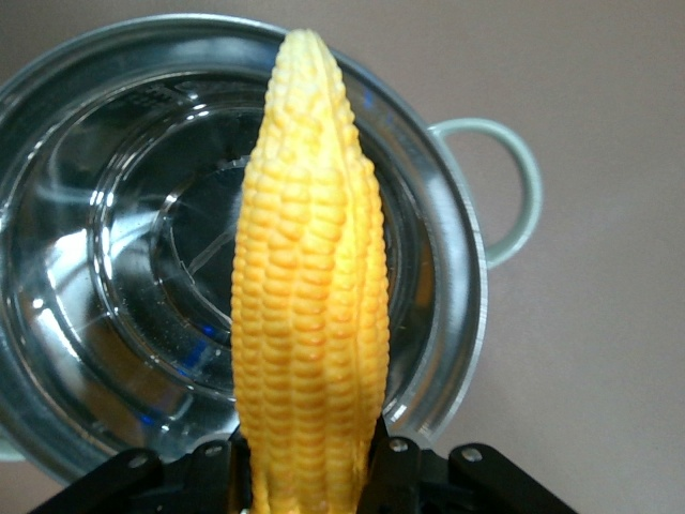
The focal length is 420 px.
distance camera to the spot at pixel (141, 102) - 195 millimetres.
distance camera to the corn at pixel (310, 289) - 113 millimetres.
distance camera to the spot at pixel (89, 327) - 231 millimetres.
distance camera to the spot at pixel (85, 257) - 232 millimetres.
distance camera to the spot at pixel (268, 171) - 112 millimetres.
